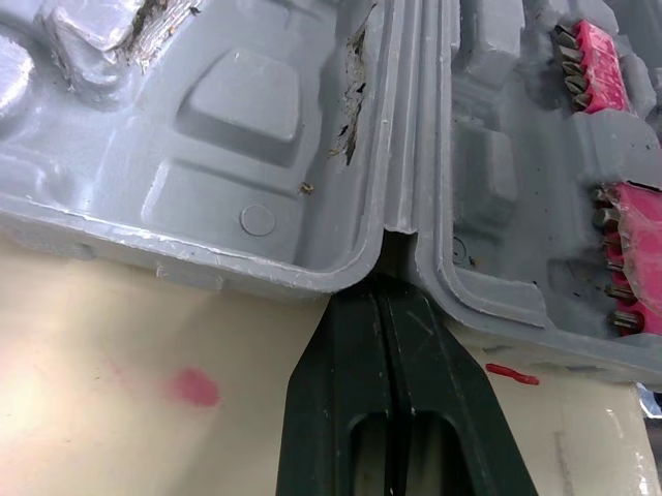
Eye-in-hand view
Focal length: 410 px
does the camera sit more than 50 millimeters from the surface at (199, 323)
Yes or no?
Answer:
yes
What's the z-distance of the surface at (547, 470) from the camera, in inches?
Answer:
around 3.8 inches
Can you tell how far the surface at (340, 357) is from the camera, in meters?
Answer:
around 0.065 meters
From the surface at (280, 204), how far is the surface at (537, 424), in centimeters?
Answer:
around 8.2 centimeters
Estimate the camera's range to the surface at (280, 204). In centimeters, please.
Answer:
around 9.7 centimeters
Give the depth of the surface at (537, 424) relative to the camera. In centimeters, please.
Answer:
around 9.8 centimeters
